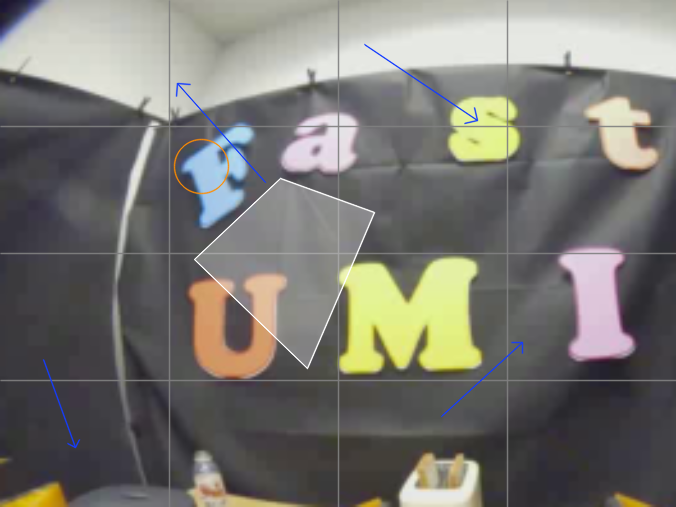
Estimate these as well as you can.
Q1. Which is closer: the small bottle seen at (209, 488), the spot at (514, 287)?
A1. In the comparison between the small bottle seen at (209, 488) and the spot at (514, 287), the closer to the camera is the small bottle seen at (209, 488).

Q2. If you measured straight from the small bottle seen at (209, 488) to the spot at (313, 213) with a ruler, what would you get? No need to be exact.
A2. The spot at (313, 213) lies at a distance from the small bottle seen at (209, 488) of about 832 millimeters.

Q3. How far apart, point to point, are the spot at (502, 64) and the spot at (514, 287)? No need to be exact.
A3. The segment joining the spot at (502, 64) and the spot at (514, 287) has a length of 860 millimeters.

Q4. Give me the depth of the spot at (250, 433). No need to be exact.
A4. The camera's distance to the spot at (250, 433) comes out to 1054 millimeters.

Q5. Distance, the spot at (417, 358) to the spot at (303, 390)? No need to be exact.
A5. The spot at (417, 358) and the spot at (303, 390) are 321 millimeters apart.

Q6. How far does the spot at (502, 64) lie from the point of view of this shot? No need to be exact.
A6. The distance between the lens and the spot at (502, 64) is 1181 millimeters.

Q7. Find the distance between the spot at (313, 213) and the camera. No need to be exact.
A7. The spot at (313, 213) has a depth from the camera of 1197 millimeters.

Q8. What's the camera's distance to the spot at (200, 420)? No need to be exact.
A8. The spot at (200, 420) has a depth from the camera of 1114 millimeters.

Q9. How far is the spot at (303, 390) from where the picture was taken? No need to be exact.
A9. Relative to the camera, the spot at (303, 390) sits at a depth of 1043 millimeters.

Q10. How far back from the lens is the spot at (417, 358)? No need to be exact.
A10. The distance between the lens and the spot at (417, 358) is 980 millimeters.

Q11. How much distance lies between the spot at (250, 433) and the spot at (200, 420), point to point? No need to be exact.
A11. Straight-line distance, the spot at (250, 433) to the spot at (200, 420): 179 millimeters.

